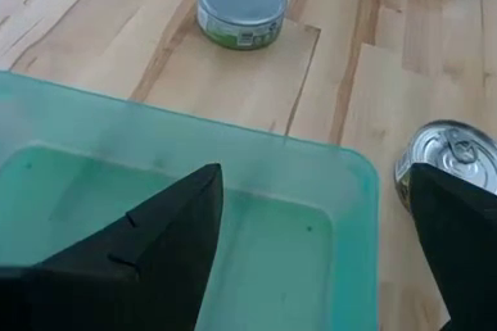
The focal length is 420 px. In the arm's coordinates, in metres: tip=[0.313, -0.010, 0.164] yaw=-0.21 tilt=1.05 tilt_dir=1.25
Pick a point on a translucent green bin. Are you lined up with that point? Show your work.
Translucent green bin: at (99, 180)
Spot straight below the gripper: (246, 328)
Error right in the image ~ -0.108 m
Error up in the image ~ 0.089 m
Image right, in the arm's axes = (cos(yaw), sin(yaw)) = (cos(-0.21), sin(-0.21)) = (0.978, -0.208)
Image up, in the arm's axes = (-sin(yaw), cos(yaw)) = (0.208, 0.978)
Move = error right * image right + error up * image up = -0.108 * (0.978, -0.208) + 0.089 * (0.208, 0.978) = (-0.087, 0.110) m
New position = tip + move = (0.313, -0.010) + (-0.087, 0.110) = (0.226, 0.100) m
Length of the move = sqrt((-0.087)**2 + 0.110**2) = 0.140 m
Lined up (within 0.02 m)? 0.140 >= 0.02, so no
